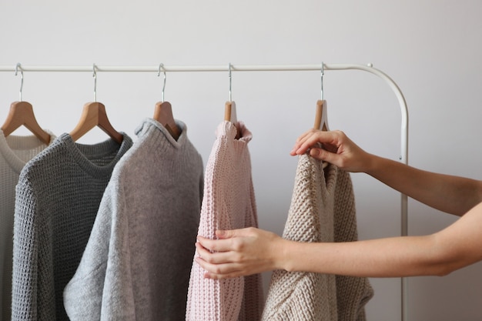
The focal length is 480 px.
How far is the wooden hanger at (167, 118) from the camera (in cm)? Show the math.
Edge pixels: (160, 101), (176, 141)
Actual size ≈ 9.5 cm
Apparent size = √((176 - 160)² + (141 - 101)²) = 43 px
Depth = focal length · actual size / apparent size = 480 · 9.5 / 43 = 106.0 cm
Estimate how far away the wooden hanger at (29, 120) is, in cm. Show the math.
Edge pixels: (0, 128), (51, 138)
Actual size ≈ 11.9 cm
Apparent size = √((51 - 0)² + (138 - 128)²) = 52 px
Depth = focal length · actual size / apparent size = 480 · 11.9 / 52 = 109.8 cm
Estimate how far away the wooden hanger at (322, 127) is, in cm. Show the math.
Edge pixels: (322, 99), (322, 168)
Actual size ≈ 14.8 cm
Apparent size = 168 - 99 = 69 px
Depth = focal length · actual size / apparent size = 480 · 14.8 / 69 = 103.0 cm
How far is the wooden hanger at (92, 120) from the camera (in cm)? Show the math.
Edge pixels: (70, 136), (123, 136)
Actual size ≈ 11.6 cm
Apparent size = 123 - 70 = 53 px
Depth = focal length · actual size / apparent size = 480 · 11.6 / 53 = 105.1 cm
